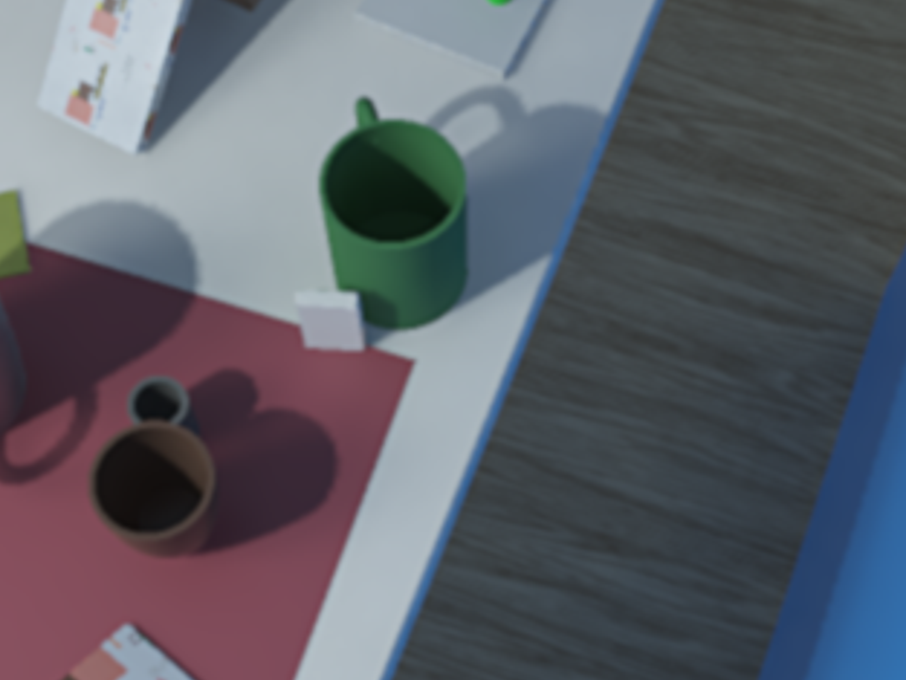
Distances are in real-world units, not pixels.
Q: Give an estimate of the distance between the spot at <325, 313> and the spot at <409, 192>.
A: about 9.6 cm
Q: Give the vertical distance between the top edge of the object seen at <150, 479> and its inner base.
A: about 6.3 cm
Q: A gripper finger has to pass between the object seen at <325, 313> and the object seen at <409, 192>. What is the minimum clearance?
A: about 0.8 cm
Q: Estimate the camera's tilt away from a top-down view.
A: about 25 degrees
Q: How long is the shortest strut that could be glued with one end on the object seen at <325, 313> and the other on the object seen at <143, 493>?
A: about 9.1 cm
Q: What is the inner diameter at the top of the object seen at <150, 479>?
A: about 5.7 cm
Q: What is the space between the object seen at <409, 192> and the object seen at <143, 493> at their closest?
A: about 12.3 cm
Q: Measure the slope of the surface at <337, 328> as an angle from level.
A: about 90 degrees
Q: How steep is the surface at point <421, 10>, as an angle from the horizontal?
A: about 0 degrees
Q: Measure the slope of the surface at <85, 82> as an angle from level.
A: about 42 degrees
